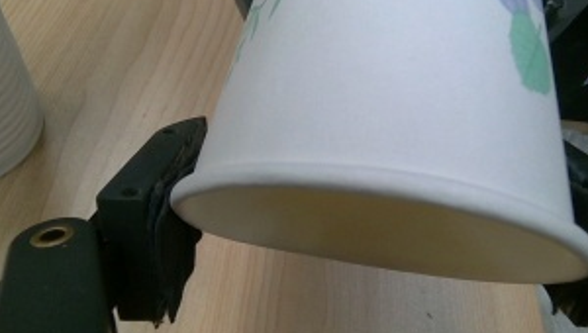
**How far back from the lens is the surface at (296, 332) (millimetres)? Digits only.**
190

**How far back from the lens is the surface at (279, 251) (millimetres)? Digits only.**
207

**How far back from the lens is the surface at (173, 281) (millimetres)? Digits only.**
82

